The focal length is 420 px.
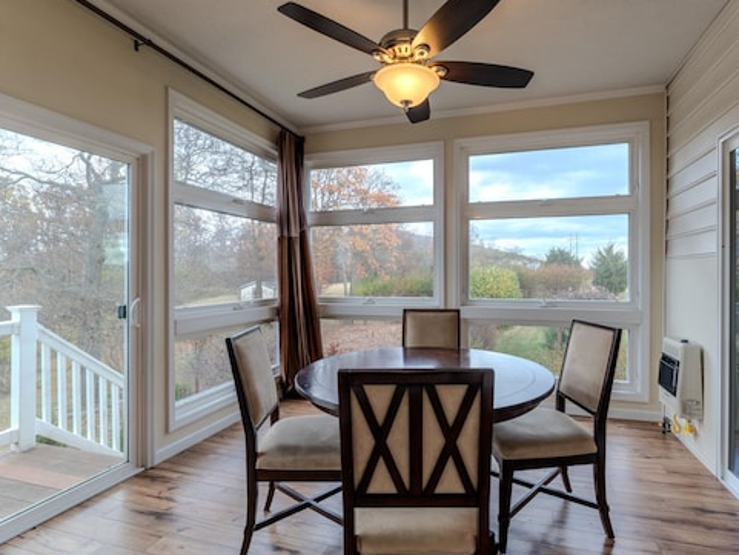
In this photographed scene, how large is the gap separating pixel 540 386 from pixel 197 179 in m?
2.70

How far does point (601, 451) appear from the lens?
6.12 ft

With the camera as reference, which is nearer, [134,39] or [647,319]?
[134,39]

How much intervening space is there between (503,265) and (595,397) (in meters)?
1.86

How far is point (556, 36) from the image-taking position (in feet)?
8.35

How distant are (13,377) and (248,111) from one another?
2.45 m

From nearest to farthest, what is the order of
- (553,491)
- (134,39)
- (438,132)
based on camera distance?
(553,491) → (134,39) → (438,132)

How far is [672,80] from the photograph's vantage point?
301 cm

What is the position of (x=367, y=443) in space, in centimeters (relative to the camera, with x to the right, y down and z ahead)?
(0, 49, 126)

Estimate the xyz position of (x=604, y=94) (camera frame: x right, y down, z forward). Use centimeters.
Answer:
(192, -149, 328)

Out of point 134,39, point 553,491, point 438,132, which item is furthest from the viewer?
point 438,132

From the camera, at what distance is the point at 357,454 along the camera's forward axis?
4.18 feet

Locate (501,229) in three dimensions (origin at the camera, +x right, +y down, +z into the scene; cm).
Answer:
(121, -43, 371)

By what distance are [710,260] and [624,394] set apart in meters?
1.40

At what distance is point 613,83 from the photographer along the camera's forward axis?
10.3 feet

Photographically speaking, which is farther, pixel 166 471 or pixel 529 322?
pixel 529 322

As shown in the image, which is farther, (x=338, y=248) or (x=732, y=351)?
(x=338, y=248)

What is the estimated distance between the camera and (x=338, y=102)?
3.63m

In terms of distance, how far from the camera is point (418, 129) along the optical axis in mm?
3895

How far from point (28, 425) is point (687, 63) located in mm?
4502

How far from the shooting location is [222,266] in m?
3.43

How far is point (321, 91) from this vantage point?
229 cm

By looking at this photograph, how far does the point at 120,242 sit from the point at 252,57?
1.49 m
